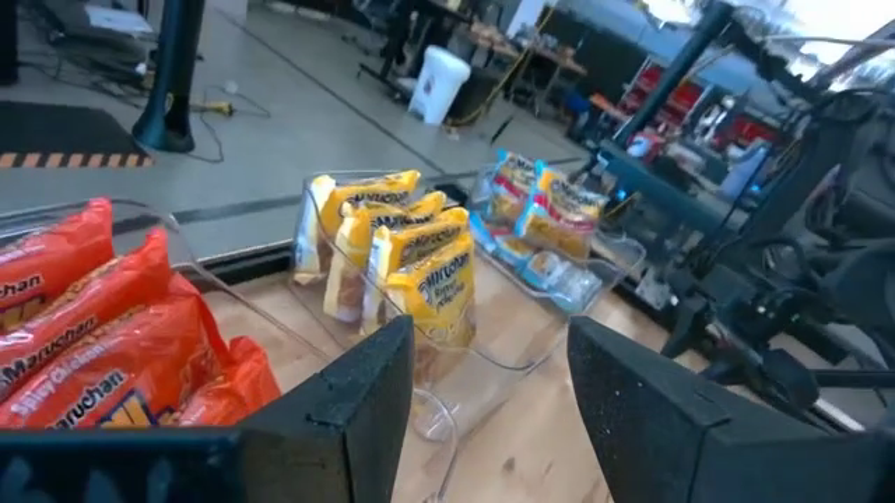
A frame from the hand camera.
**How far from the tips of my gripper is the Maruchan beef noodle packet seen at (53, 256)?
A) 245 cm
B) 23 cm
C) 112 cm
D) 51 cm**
B

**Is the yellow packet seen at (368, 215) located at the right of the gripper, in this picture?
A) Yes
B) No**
B

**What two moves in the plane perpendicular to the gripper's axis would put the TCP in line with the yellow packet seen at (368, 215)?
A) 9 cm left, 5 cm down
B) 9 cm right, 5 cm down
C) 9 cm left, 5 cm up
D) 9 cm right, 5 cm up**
A

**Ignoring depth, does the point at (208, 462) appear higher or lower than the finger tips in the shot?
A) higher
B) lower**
B

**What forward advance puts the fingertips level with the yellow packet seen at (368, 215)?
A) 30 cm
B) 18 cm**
A

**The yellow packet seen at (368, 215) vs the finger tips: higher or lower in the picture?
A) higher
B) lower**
A

